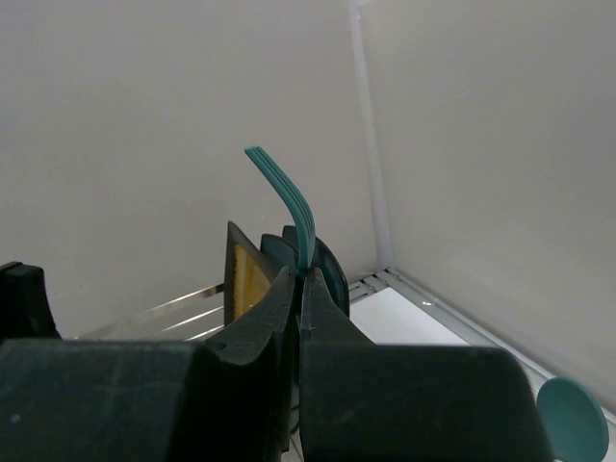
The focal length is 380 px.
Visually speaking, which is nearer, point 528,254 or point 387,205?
point 528,254

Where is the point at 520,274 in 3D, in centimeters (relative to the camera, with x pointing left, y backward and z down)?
(-26.7, -49.2, 6.1)

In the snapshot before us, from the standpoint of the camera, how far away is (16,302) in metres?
0.222

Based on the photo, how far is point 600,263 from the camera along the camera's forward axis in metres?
0.390

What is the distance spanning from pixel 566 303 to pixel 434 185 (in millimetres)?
239

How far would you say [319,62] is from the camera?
600 mm

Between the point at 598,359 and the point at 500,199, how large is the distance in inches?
8.41

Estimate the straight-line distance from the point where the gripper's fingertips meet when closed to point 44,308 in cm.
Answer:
19.2

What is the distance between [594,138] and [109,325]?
664 mm

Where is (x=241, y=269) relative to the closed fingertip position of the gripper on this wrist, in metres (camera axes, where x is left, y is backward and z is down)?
(0.084, -0.303, 0.031)

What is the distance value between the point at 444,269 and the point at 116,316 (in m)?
0.531

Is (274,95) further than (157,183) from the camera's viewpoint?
Yes

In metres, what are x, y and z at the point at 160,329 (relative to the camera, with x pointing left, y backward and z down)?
(0.256, -0.615, 0.166)

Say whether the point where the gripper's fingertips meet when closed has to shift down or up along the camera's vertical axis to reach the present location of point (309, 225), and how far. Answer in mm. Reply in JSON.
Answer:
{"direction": "up", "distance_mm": 20}

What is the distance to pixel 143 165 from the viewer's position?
53.1 cm

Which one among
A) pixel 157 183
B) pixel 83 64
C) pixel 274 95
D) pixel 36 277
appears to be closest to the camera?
pixel 36 277

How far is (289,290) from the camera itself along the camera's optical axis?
0.377 ft

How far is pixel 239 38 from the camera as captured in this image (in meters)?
0.535

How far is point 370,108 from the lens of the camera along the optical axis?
2.170ft

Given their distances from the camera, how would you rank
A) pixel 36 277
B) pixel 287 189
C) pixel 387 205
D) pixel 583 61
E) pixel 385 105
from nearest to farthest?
1. pixel 287 189
2. pixel 36 277
3. pixel 583 61
4. pixel 385 105
5. pixel 387 205

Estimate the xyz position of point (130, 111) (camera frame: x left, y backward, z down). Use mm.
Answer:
(249, -502, -157)

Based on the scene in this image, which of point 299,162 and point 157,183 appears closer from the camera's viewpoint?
point 157,183

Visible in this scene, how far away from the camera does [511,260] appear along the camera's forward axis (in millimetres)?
497

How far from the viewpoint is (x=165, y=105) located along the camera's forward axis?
20.43 inches

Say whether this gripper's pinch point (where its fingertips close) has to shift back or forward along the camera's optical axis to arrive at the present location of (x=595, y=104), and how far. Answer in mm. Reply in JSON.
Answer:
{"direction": "forward", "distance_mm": 195}

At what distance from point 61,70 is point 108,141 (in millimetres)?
95

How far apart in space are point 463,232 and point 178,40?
483mm
